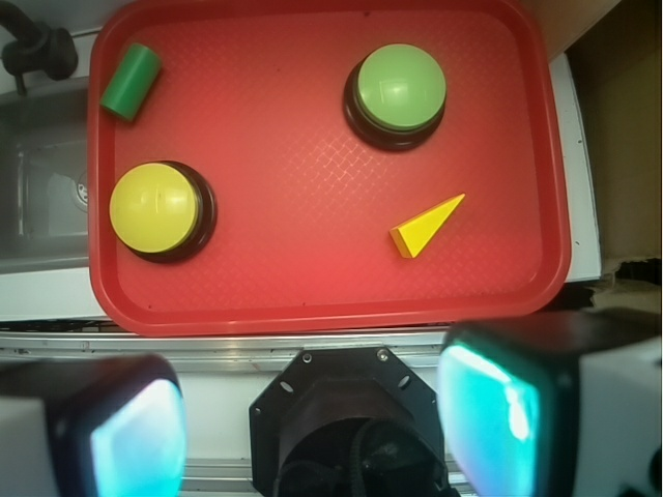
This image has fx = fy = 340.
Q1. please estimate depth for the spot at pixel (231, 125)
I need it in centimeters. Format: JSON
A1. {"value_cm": 29.6}

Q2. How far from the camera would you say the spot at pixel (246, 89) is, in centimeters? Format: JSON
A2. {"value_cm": 29.7}

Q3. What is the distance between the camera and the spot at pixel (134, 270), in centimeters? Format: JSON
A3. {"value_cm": 28.9}

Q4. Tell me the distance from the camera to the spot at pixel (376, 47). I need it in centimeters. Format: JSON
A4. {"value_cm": 30.0}

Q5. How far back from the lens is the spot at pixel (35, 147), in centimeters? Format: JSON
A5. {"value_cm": 29.5}

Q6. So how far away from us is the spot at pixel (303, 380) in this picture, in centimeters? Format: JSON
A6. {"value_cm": 26.3}

